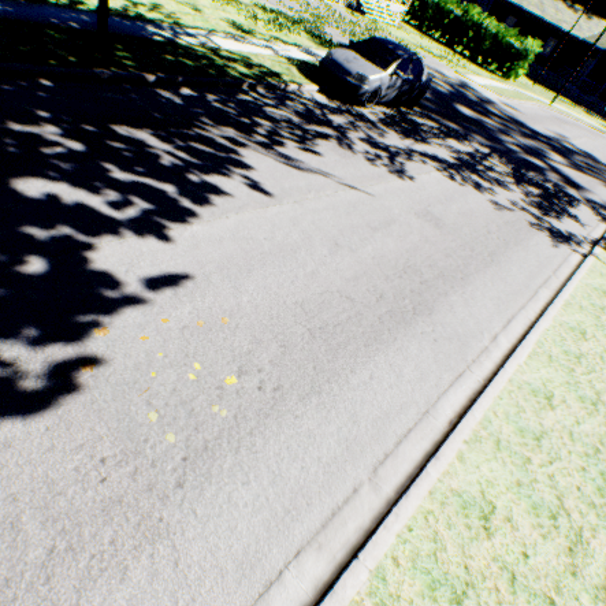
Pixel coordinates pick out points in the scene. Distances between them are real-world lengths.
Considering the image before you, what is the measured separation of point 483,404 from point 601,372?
3223 millimetres

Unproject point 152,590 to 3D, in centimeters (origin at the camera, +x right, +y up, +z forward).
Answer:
(-107, -203, 298)

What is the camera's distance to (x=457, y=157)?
1409cm

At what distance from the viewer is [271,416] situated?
4423mm

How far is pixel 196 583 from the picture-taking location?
3113mm

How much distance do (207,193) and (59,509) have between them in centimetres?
508

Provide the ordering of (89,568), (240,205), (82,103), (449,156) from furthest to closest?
(449,156) > (82,103) > (240,205) > (89,568)

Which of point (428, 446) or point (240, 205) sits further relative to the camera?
point (240, 205)

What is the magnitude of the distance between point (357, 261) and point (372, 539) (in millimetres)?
4453

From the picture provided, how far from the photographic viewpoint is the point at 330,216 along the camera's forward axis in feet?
26.3

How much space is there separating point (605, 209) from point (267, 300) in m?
16.4

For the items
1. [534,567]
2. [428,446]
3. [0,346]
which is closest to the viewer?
[0,346]

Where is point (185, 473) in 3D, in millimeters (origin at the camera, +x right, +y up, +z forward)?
(-1010, -1469, 3664)

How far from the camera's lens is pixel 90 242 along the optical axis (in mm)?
5247

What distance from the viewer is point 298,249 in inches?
270

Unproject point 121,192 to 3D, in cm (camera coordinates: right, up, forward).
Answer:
(-256, 155, 620)

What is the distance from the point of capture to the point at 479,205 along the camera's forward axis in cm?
1157

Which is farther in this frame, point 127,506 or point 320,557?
point 320,557

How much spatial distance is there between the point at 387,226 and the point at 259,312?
4172mm

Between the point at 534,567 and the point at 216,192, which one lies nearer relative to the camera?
the point at 534,567

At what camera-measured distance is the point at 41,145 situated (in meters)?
6.30

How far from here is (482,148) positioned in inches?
639

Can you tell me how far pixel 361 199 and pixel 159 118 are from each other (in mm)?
4179
